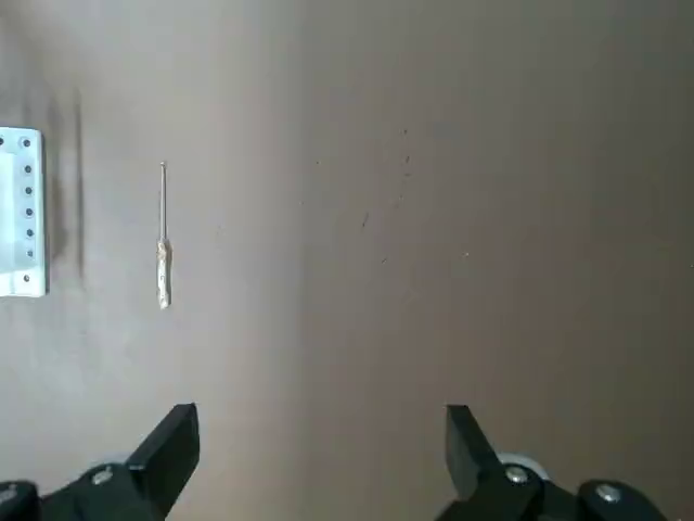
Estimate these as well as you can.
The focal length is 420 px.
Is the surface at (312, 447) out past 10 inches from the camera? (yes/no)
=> Yes
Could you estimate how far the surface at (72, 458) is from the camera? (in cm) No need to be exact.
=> Looks like 59 centimetres.
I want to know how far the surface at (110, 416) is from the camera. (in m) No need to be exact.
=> 0.59 metres, roughly.
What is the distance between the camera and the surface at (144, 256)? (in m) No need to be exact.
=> Roughly 0.56 metres from the viewpoint.
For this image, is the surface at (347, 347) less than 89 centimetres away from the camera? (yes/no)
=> Yes
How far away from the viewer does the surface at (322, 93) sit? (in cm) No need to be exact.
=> Looks like 54 centimetres.
